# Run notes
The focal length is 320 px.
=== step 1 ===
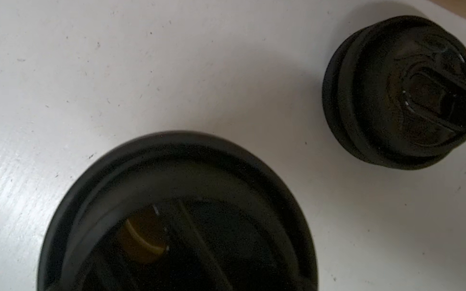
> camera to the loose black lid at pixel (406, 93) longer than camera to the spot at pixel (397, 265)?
no
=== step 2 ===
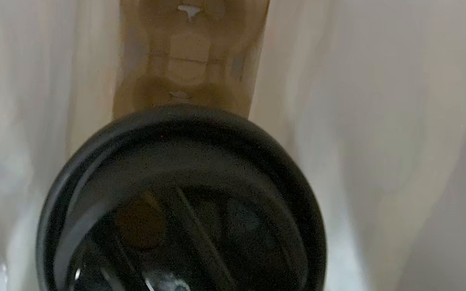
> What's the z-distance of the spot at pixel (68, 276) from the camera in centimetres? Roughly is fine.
8 cm
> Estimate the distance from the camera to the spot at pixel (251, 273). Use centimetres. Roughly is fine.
9 cm
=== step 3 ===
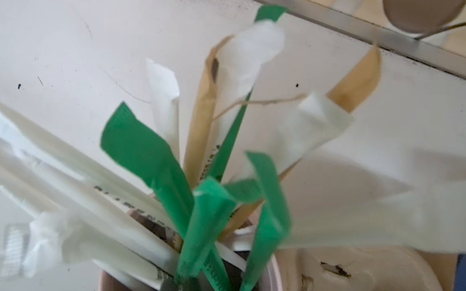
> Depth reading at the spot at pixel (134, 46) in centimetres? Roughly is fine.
33 cm
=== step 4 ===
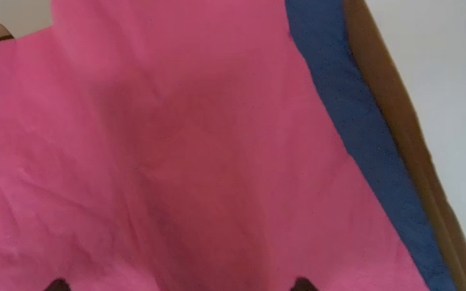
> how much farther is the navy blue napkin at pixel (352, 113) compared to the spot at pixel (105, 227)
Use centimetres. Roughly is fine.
4 cm
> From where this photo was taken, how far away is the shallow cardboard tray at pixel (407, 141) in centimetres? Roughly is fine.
15 cm
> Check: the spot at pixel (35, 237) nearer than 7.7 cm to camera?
no
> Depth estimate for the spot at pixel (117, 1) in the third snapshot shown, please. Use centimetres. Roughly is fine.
34 cm
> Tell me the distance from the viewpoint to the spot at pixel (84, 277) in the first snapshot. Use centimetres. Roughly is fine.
9 cm
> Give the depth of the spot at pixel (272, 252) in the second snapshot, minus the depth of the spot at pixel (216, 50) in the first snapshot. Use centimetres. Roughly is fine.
-12 cm
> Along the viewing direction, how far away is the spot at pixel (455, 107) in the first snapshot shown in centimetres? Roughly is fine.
22 cm
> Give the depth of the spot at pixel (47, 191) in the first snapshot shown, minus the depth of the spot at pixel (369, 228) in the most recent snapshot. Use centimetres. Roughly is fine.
4 cm
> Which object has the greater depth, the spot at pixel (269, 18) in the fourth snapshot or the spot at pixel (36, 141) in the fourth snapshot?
the spot at pixel (269, 18) in the fourth snapshot
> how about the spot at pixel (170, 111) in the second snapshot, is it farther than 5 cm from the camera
yes
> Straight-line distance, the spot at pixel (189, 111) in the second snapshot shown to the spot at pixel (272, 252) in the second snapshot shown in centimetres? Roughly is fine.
4 cm
